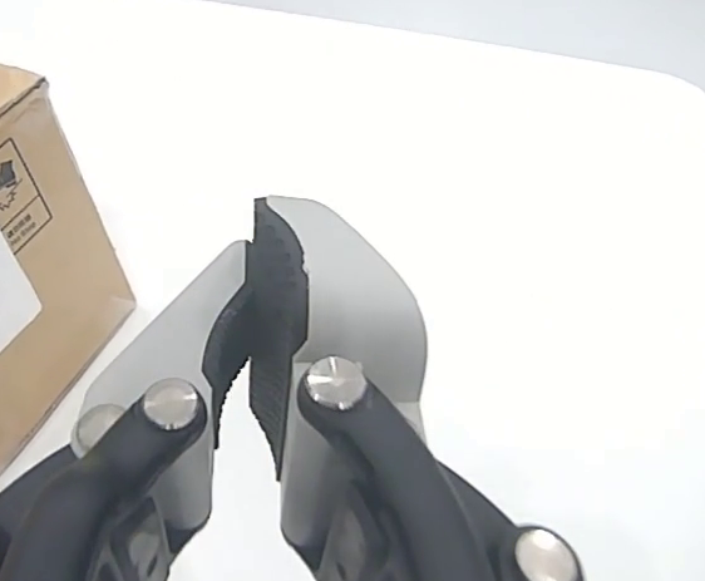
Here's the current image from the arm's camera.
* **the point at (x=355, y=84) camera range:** 0.496 metres
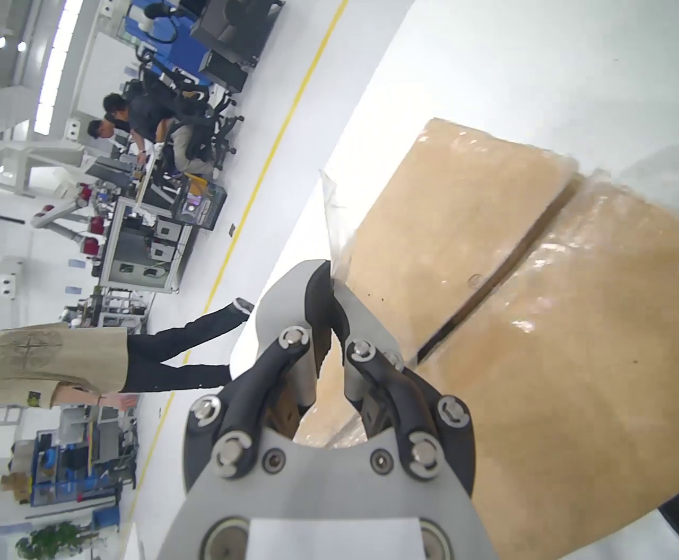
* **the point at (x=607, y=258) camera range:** 0.111 metres
